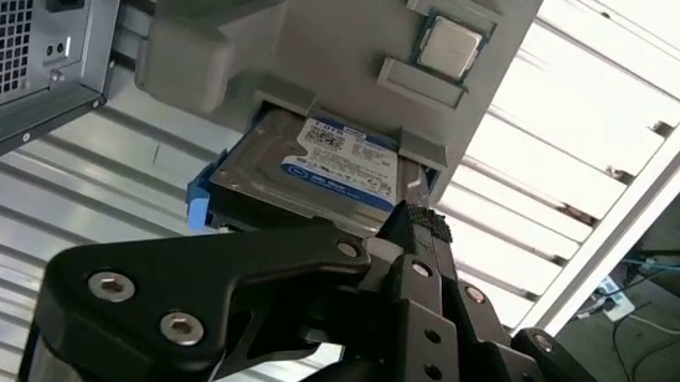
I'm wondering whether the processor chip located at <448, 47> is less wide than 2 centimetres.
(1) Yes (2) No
2
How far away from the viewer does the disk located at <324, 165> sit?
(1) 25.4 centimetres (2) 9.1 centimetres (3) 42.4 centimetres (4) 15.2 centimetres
1
